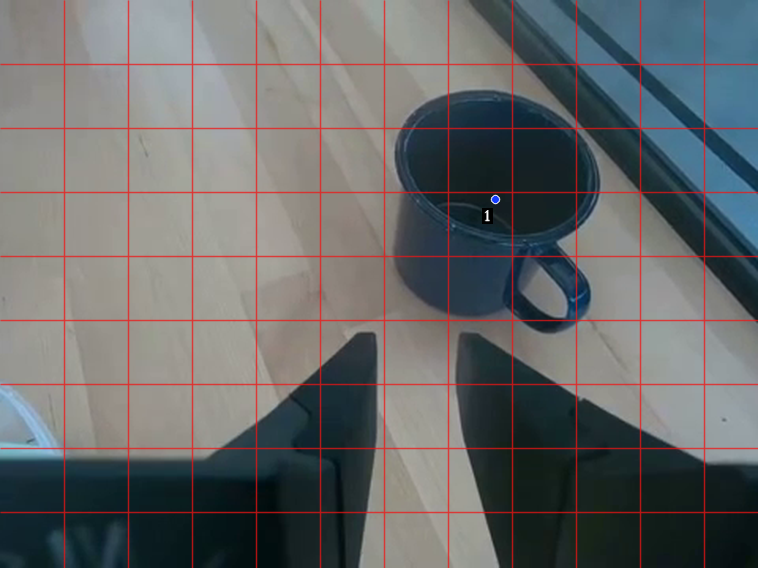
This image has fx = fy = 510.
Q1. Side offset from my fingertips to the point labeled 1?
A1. right: 7.0 centimeters

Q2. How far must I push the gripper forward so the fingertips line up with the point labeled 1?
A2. roughly 23.1 centimeters

